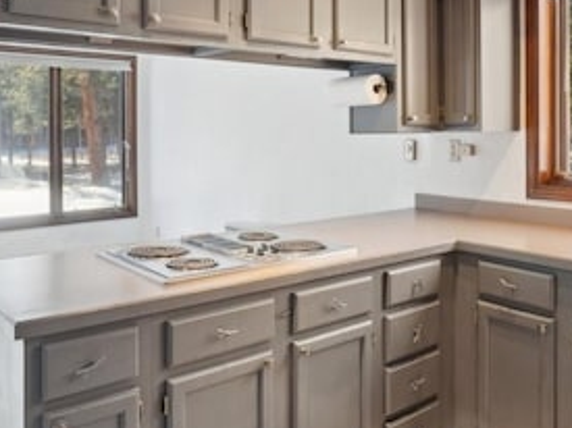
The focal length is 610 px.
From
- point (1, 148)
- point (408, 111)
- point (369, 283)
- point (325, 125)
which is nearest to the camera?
point (369, 283)

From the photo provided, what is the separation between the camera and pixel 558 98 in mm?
2917

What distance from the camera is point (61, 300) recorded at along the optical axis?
5.45ft

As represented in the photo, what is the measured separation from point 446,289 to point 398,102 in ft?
2.91

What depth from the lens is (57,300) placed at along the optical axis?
1.66m

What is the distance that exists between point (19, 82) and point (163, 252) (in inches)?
164

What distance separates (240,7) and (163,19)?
0.33 meters

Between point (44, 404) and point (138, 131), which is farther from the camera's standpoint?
point (138, 131)

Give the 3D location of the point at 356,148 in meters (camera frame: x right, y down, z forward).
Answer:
(0.44, -0.41, 3.67)

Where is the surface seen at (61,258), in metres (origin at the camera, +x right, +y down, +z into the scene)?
(-0.77, 0.14, 2.19)

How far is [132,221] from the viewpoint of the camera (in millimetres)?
6363

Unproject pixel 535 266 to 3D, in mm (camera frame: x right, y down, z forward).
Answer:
(924, 186, 2251)

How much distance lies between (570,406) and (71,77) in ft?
16.9

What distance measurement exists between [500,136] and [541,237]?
0.73 meters

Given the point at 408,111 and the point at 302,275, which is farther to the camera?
the point at 408,111

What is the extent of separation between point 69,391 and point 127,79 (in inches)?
197

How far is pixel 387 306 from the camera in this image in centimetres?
232

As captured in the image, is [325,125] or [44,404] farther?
[325,125]

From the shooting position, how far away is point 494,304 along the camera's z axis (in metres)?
2.39

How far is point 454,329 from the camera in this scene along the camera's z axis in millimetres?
2538

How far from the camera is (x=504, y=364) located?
2399 millimetres

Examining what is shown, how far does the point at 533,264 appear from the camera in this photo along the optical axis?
2.25m

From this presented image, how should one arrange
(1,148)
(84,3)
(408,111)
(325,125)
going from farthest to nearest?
1. (1,148)
2. (325,125)
3. (408,111)
4. (84,3)
